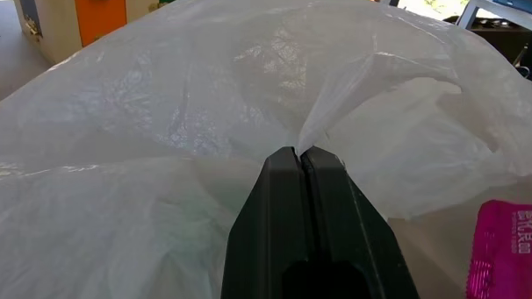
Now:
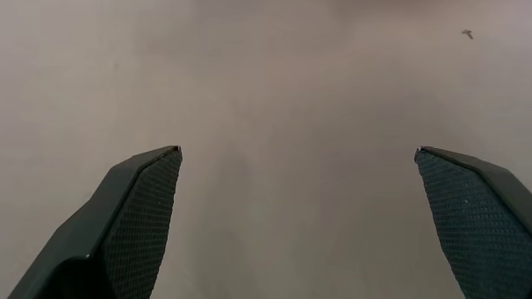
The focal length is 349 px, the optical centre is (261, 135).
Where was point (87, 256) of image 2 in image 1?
on the gripper
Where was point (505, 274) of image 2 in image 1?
on the gripper
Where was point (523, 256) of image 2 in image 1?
on the gripper
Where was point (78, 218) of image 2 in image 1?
on the gripper
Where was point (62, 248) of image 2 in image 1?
on the gripper
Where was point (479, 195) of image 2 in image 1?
on the gripper
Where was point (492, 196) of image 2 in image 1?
on the gripper
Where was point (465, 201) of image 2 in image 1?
on the gripper
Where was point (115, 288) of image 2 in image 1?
on the gripper
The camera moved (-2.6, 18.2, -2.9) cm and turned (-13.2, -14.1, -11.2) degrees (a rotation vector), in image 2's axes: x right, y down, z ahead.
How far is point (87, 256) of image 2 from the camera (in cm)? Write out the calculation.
Match in image 1: it moves with the camera, so can't triangulate
Estimated depth ≈ 5.6 cm
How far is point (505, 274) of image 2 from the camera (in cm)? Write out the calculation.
Match in image 1: it moves with the camera, so can't triangulate
Estimated depth ≈ 6.3 cm
